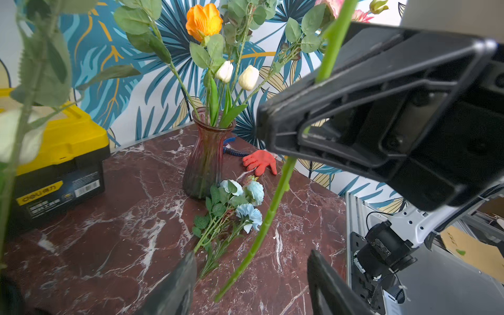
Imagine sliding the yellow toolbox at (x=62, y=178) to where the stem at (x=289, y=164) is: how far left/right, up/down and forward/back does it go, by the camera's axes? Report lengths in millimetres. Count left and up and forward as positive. [-358, 33, -226]
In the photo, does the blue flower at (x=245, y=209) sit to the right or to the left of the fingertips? left
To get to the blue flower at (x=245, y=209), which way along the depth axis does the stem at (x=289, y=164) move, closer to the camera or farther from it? farther
